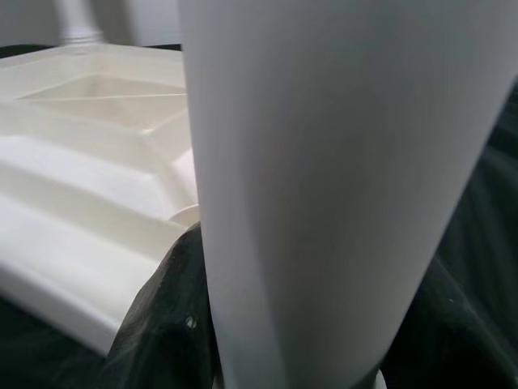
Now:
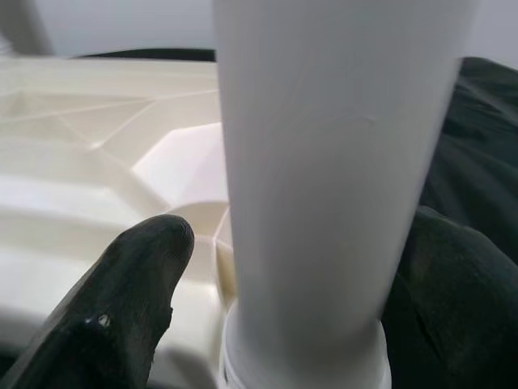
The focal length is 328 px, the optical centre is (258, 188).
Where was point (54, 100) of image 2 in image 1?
[123, 85]
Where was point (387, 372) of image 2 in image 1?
out of view
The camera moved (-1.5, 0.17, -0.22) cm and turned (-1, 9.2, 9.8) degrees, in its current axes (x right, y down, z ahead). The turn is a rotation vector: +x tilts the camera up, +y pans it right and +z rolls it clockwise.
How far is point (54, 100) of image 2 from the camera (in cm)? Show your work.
Match in image 1: (123, 85)
Lens distortion: small
Without the rotation = (123, 85) rotated by (1, -9.2, -9.8) degrees = (37, 101)
Parallax in x = 37 - 54 = -17 px
Pixels from centre = 37 - 258 = -221 px
Depth = (focal length · move right - pixels from centre · move ahead) / parallax = (328 · (-1.5) - (-221) · (-0.22)) / (-17) = (-492 - 48.62) / (-17) = -540.62 / (-17) = 31.8 cm
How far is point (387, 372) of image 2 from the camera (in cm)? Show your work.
Match in image 1: out of view, so can't triangulate
Depth ≈ 9.1 cm
